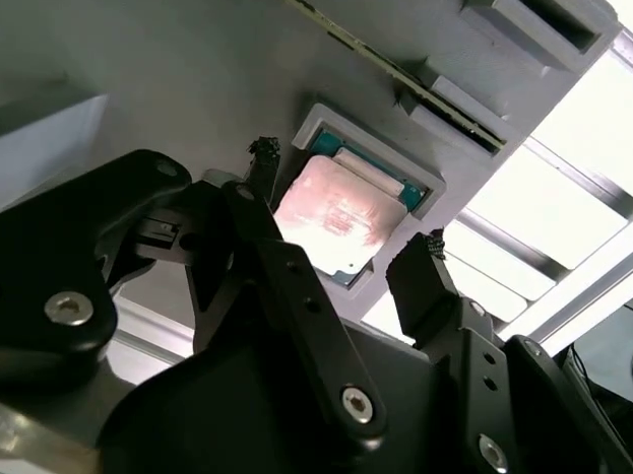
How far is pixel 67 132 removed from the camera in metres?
0.14

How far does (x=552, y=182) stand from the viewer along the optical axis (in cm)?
16.6

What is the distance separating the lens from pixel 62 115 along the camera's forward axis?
131 millimetres

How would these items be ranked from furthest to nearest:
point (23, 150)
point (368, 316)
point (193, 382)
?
point (368, 316)
point (23, 150)
point (193, 382)

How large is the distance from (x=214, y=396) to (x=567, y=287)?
19.0 cm

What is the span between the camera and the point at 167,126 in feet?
0.50

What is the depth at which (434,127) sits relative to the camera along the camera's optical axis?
0.13 meters

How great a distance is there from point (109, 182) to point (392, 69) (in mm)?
85

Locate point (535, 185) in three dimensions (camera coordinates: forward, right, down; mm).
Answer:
(167, 91, -21)

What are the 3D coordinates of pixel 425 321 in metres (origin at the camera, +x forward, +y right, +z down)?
(0.122, 0.033, 0.025)

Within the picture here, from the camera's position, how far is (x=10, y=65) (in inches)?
5.69

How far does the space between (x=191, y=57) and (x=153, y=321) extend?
0.14 metres

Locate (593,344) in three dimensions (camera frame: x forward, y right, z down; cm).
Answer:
(115.4, 79.8, 31.0)

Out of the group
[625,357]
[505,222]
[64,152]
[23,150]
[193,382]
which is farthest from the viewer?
[625,357]

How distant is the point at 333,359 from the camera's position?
69 mm

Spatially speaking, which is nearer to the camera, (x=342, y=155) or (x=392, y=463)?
(x=392, y=463)

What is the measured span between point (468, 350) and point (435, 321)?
29mm

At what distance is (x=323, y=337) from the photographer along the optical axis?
73 mm

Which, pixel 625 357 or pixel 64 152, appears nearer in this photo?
pixel 64 152

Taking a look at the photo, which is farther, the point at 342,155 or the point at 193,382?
the point at 342,155

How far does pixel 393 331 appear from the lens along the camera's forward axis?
0.21 meters

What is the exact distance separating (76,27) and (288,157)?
8.6cm

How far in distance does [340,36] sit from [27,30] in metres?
0.11
